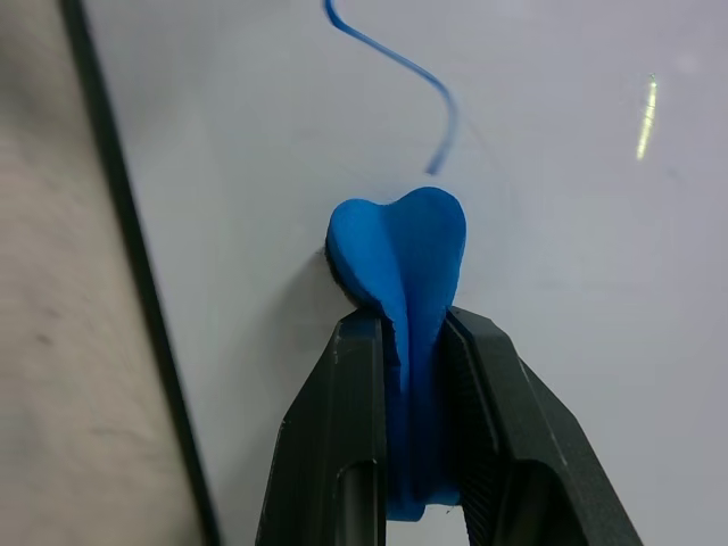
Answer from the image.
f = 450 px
[INFO] 3D dist the surface at (355, 207) to the surface at (504, 436): 6 cm.
[INFO] closer one (the surface at (406, 71), the surface at (522, 423)): The surface at (522, 423).
[INFO] the surface at (504, 436) depth from viewpoint: 6 cm.
[INFO] depth at the surface at (355, 207): 10 cm.
[INFO] the surface at (123, 520) behind the surface at (331, 369) (depth): 4 cm.
[INFO] the surface at (82, 109) depth from viewpoint: 12 cm.
[INFO] distance between the surface at (331, 369) and the surface at (522, 423): 3 cm.
